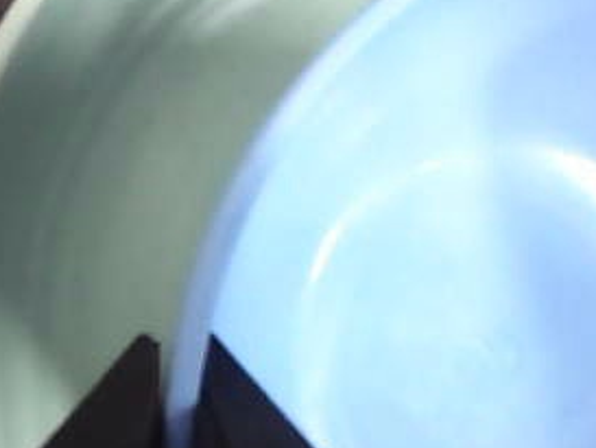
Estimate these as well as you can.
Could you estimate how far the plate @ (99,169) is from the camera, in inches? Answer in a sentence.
The camera is separated from the plate @ (99,169) by 6.3 in.
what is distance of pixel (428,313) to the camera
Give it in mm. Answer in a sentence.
From where the picture was taken, pixel (428,313) is about 168 mm away.
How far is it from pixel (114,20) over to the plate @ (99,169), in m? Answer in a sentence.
The real-world distance between pixel (114,20) and the plate @ (99,169) is approximately 0.024 m.
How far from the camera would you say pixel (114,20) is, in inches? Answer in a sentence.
Relative to the camera, pixel (114,20) sits at a depth of 6.1 in.
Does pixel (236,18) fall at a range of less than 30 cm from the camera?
yes
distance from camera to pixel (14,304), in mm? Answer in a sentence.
Pixel (14,304) has a depth from the camera of 149 mm.
